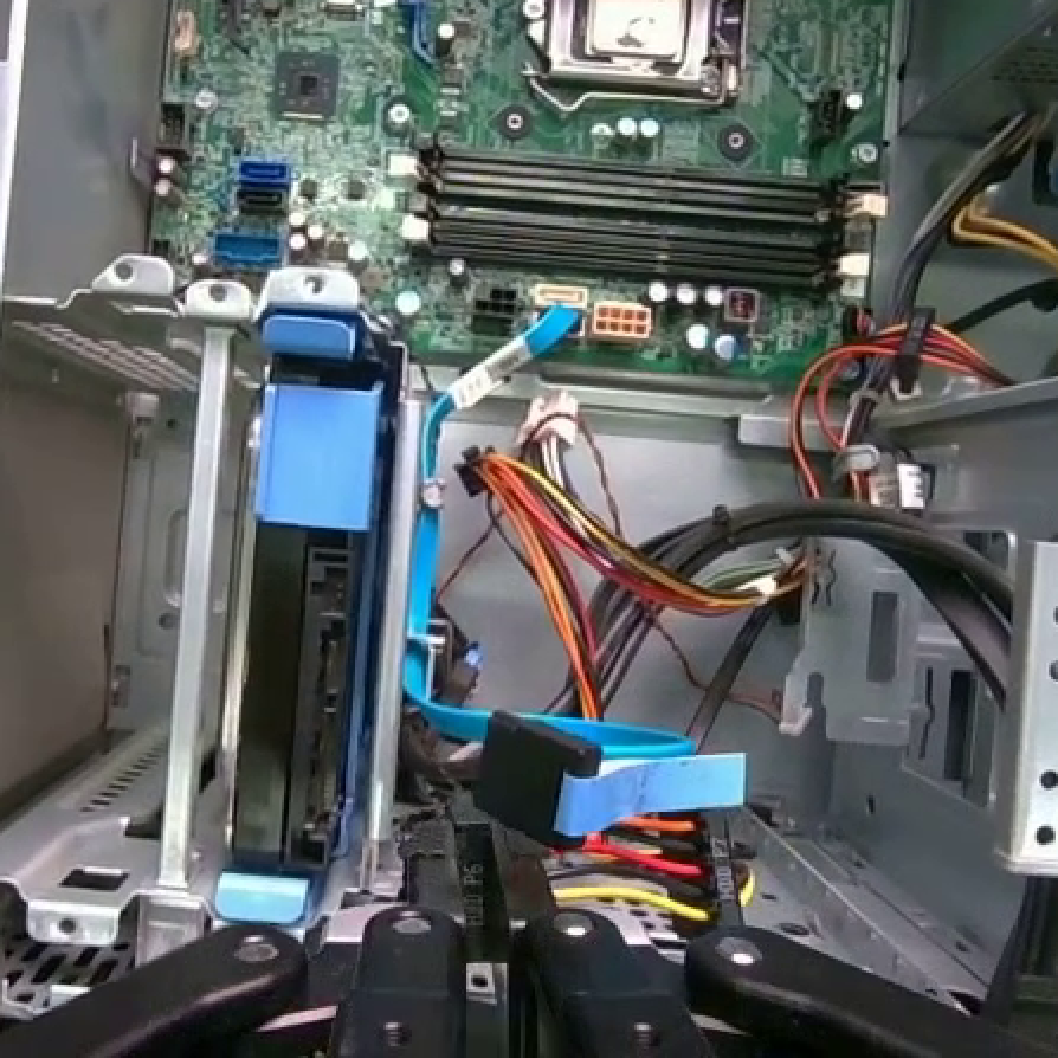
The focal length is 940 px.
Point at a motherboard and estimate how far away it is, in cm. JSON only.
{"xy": [618, 121], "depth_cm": 32.1}
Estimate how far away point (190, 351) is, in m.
0.231
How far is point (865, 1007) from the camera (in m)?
0.098
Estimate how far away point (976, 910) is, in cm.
24.0
